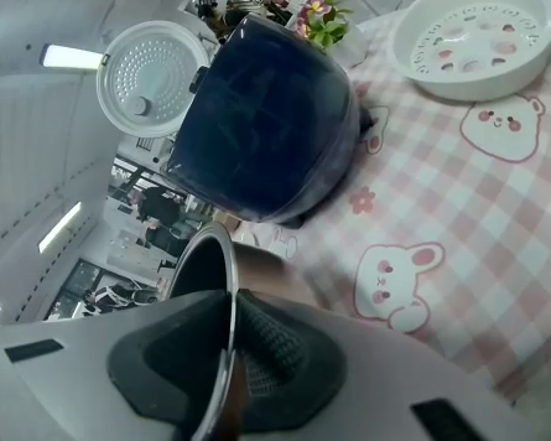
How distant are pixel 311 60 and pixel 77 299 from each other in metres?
5.037

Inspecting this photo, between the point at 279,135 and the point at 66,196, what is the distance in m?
4.098

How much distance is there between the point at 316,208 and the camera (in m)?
0.290

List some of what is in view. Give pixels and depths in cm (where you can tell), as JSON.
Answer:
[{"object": "inner pot", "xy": [201, 264]}, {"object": "dark blue rice cooker", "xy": [268, 128], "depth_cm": 15.8}, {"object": "white steamer tray", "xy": [472, 36]}]

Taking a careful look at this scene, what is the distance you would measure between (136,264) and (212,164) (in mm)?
4655

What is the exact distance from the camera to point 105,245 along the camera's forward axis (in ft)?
10.772

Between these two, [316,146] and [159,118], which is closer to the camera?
[316,146]

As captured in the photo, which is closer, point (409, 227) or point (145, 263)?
point (409, 227)

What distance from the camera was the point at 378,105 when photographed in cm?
24.4

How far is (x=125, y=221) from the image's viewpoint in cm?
374.6

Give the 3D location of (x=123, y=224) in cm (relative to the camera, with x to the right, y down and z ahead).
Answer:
(-371.5, 19.1, 367.7)

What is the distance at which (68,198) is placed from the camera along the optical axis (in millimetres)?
2123

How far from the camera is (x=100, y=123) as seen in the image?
2143 mm

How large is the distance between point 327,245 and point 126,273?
4.707 m

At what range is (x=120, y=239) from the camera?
352.0 centimetres

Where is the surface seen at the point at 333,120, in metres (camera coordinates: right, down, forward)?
(0.061, -0.097, 0.172)

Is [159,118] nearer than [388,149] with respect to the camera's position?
No

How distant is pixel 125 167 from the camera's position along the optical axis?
3374 mm
